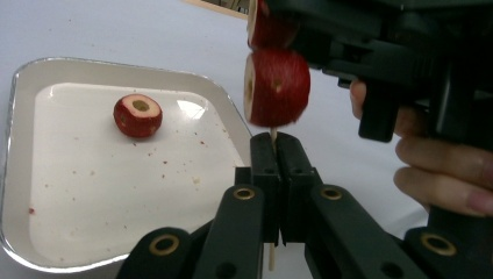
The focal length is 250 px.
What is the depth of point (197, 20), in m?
0.378
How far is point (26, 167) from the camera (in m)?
0.132
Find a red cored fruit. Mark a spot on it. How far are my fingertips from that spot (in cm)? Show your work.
Where the fingertips would meet: at (268, 156), depth ≈ 11.4 cm
Red cored fruit: at (137, 113), depth ≈ 16.7 cm
Forward = object depth - fingertip depth = 16.7 - 11.4 = 5.3 cm
Right of the fingertips ≈ -8.2 cm
Down from the fingertips ≈ -2.5 cm
Distance = sqrt(forward^2 + right^2 + down^2) = sqrt(5.3^2 + (-8.2)^2 + (-2.5)^2) = 10.1 cm
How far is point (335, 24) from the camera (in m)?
0.082
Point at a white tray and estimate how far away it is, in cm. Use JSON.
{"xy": [100, 186], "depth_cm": 14.4}
